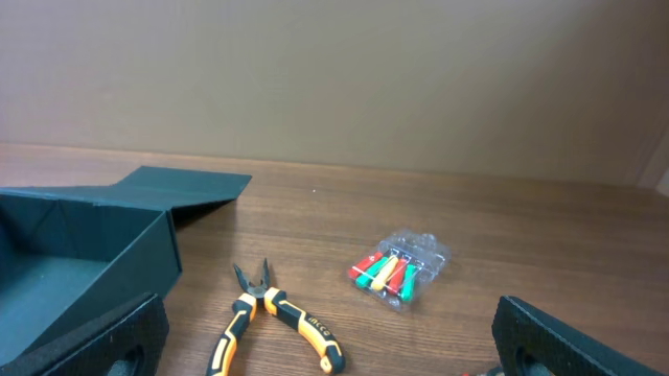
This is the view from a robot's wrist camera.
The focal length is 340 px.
(1) Estimate how far from the lens point (653, 243) is.
A) 45.6 centimeters
B) 96.6 centimeters
Solution: A
(2) What's the distance between point (644, 339) and point (653, 243)?
A) 46.5 centimeters
B) 21.4 centimeters
C) 101.0 centimeters
Solution: B
(3) Please tell me the depth of point (644, 339) as seen from the camera.
A) 31.4 centimeters
B) 16.8 centimeters
Solution: A
(4) how far behind point (309, 211), depth-wise, is point (39, 47)?
A) 4.0 centimeters
B) 8.5 centimeters
C) 38.1 centimeters
D) 18.0 centimeters
Solution: B
(5) How far is point (618, 39) from where the picture was taken?
A) 100.3 centimeters
B) 50.9 centimeters
Solution: B
(6) Could you estimate how far point (386, 171) is from the camera?
A) 41.6 centimeters
B) 62.2 centimeters
C) 138.7 centimeters
D) 92.9 centimeters
Solution: B
